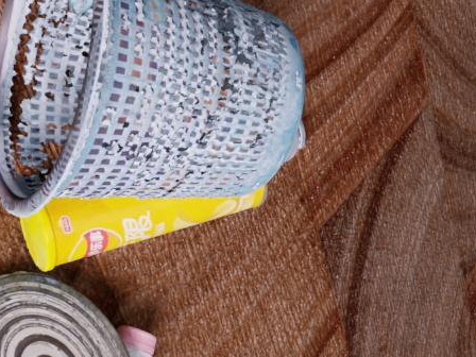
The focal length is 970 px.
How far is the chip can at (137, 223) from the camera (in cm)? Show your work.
Edge pixels: (31, 257), (266, 186)
True size across the view ≈ 21.6 cm
Apparent size = √((266 - 31)² + (257 - 186)²) = 245 px
Distance = focal length · true size / apparent size = 970 · 21.6 / 245 = 85.5 cm
